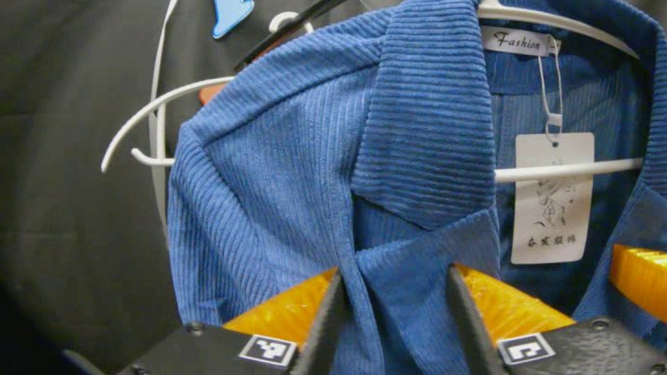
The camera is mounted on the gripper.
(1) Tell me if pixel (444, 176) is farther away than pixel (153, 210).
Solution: nope
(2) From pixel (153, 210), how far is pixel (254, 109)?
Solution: 750 millimetres
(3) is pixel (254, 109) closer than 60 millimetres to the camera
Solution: nope
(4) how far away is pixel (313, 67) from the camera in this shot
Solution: 124 millimetres
